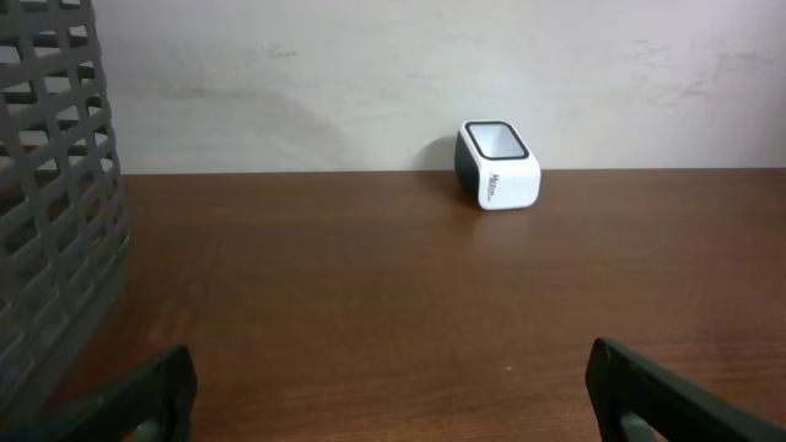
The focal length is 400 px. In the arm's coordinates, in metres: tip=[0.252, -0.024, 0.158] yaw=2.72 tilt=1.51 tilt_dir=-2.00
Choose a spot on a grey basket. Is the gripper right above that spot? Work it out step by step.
Grey basket: pixel (75, 216)
Where the gripper would land: below the image
Offset right in the image ≈ -0.212 m
Offset up in the image ≈ 0.168 m
Image right, in the arm's axes = (cos(yaw), sin(yaw)) = (cos(2.72), sin(2.72)) = (-0.912, 0.409)
Image up, in the arm's axes = (-sin(yaw), cos(yaw)) = (-0.409, -0.912)
Move = offset right × image right + offset up × image up = -0.212 × (-0.912, 0.409) + 0.168 × (-0.409, -0.912) = (0.125, -0.240) m
Goal = tip + move = (0.252, -0.024) + (0.125, -0.240) = (0.377, -0.264) m
Length of the move = √(0.125² + (-0.240)²) = 0.271 m
Lined up (within 0.02 m)? 0.271 ≥ 0.02, so no
